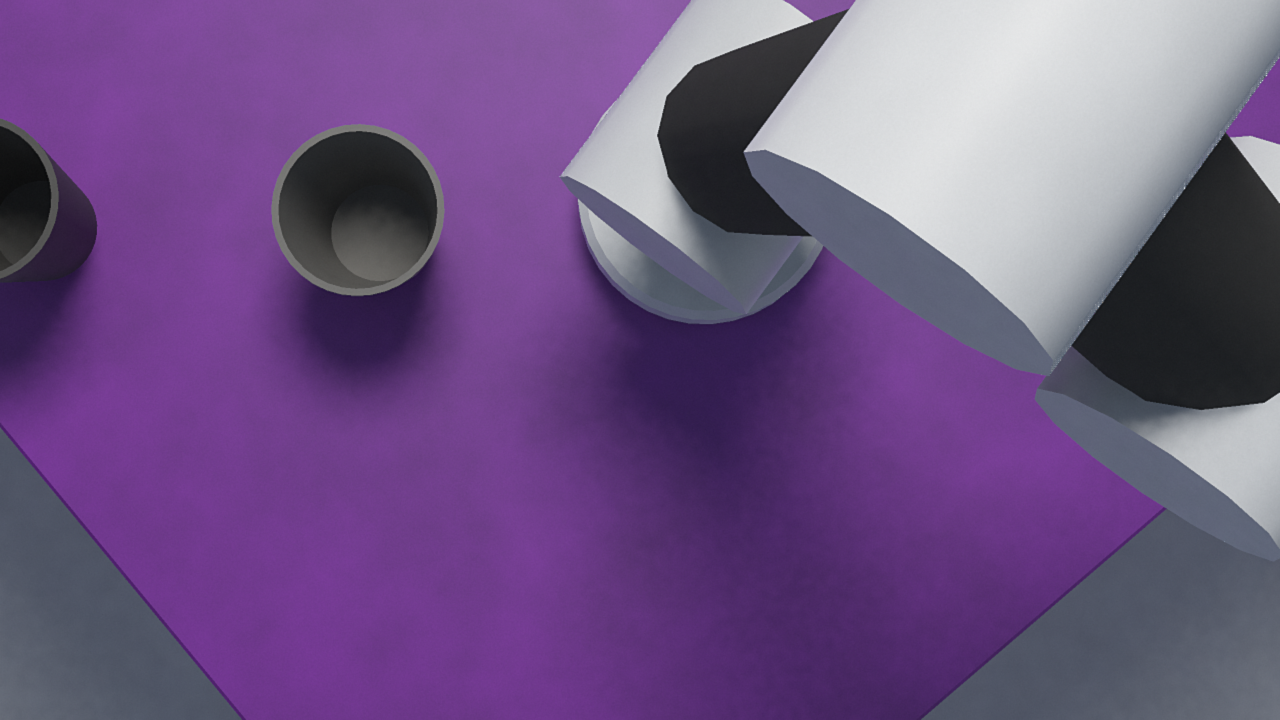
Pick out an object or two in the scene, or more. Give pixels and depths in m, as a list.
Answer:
- cup [358,210]: 0.907 m

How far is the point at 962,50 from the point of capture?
423mm

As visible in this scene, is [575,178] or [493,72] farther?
[493,72]

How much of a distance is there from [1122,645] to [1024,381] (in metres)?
0.975

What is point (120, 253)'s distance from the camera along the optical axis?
907 millimetres

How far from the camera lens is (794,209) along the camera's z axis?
1.590ft

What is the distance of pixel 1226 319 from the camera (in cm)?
51.2

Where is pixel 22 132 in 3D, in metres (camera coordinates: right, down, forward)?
(-0.263, -0.097, 0.803)

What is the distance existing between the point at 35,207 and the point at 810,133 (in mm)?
572

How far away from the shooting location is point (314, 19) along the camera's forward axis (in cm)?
91.5

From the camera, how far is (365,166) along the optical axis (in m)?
0.876

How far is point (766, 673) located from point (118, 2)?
1.475 feet

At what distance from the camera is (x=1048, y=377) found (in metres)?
0.597

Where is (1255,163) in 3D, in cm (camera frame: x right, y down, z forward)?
(18.8, -6.0, 57.7)

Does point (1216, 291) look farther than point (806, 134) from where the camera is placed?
Yes

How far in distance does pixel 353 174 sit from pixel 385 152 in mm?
39

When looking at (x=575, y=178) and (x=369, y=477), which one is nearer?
(x=575, y=178)

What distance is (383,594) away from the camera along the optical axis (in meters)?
0.902
